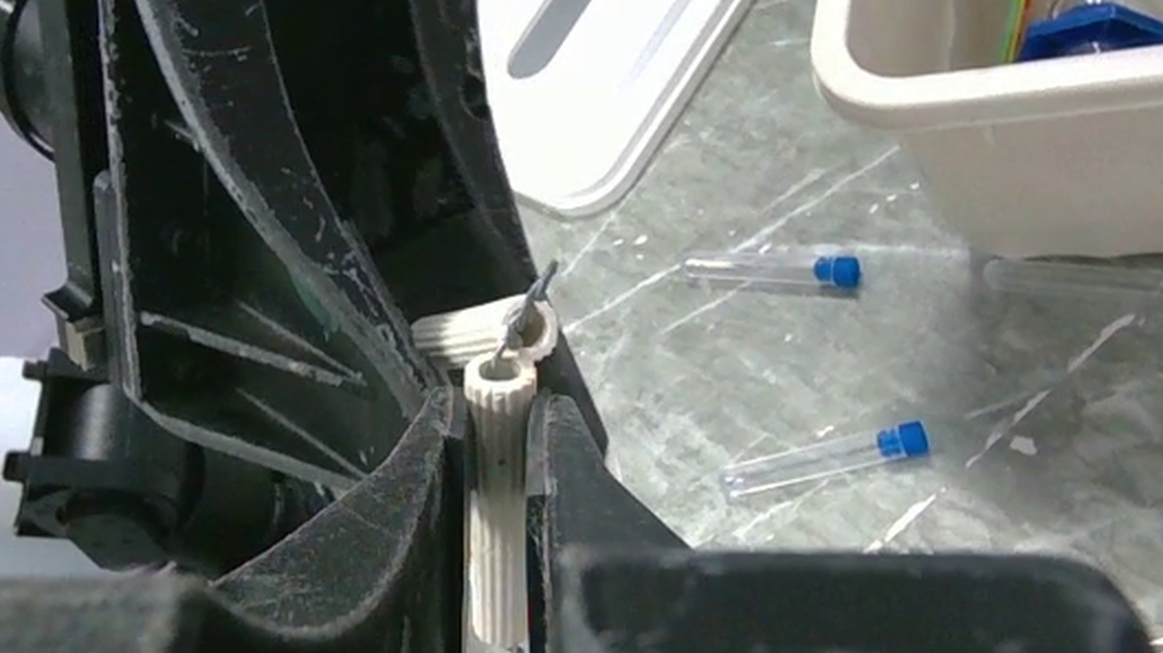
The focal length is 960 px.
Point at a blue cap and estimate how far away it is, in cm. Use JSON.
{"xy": [838, 267], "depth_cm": 41.3}
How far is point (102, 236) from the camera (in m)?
0.176
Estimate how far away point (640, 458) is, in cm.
43.3
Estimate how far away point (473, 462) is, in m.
0.143
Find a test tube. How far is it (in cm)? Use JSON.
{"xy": [878, 447], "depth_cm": 37.3}
